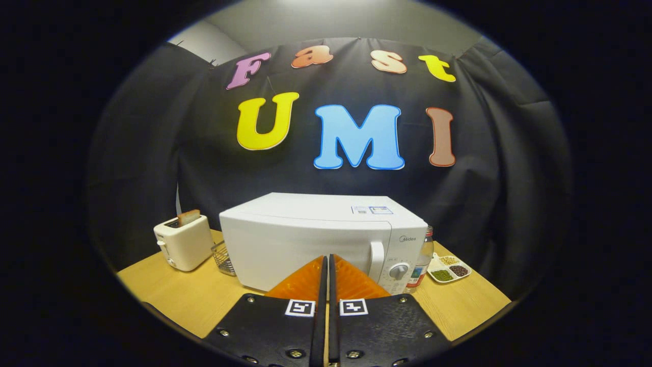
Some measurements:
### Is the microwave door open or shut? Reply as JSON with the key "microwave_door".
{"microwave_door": "shut"}

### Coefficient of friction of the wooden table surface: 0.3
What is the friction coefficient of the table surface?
It is 0.3.

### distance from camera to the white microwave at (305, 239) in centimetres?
26.2

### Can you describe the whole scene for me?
A white microwave sits on a wooden table, with a toaster on its left and a bottle and a divided dish of small colourful pieces on its right. Behind them hangs a black curtain with colourful letters spelling "Fast UMI". A gripper with orange parts and black-and-white markers reaches in from the bottom.

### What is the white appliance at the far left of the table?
It is a toaster with a slice of bread sticking out of the top.

